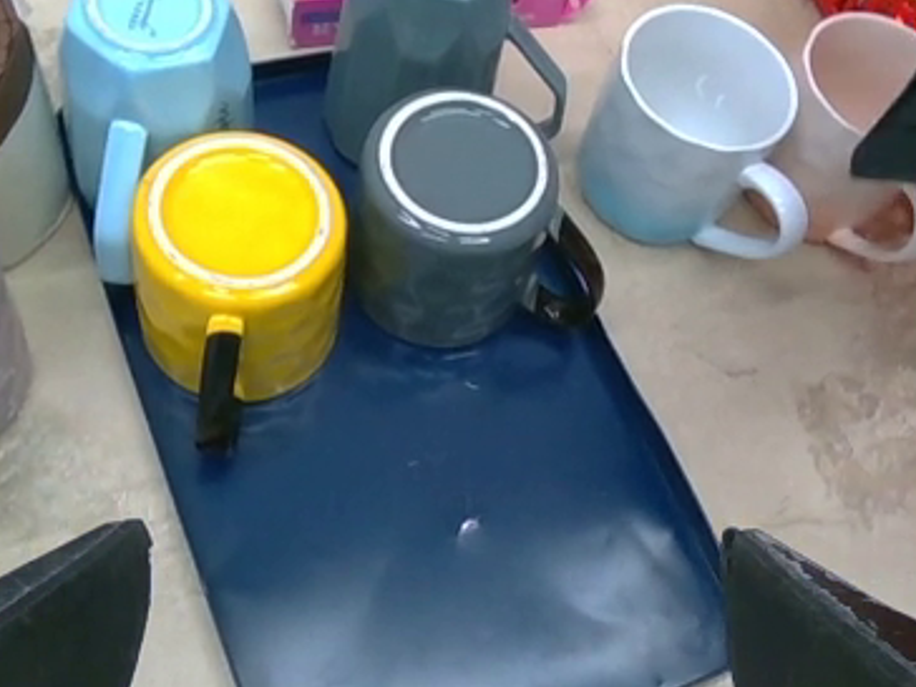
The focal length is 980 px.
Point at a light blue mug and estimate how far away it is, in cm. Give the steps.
Location: (154, 41)
Edge pixels: (66, 122), (250, 111)
Span in the image = sqrt((250 - 66)^2 + (122 - 111)^2) = 184 px
True span ≈ 7.4 cm
Distance from the camera = focal length * true span / span in the image = 980 * 7.4 / 184 = 39.4 cm
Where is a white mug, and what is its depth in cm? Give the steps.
Location: (698, 104)
Edge pixels: (693, 6), (693, 240)
Span in the image = 240 - 6 = 234 px
True span ≈ 11.3 cm
Distance from the camera = focal length * true span / span in the image = 980 * 11.3 / 234 = 47.3 cm
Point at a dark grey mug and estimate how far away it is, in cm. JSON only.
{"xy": [456, 217], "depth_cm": 39.4}
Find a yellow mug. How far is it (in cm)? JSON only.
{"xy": [237, 227], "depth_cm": 37.6}
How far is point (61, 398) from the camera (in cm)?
42.0
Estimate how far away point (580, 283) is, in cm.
47.6
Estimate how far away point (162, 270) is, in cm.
36.3
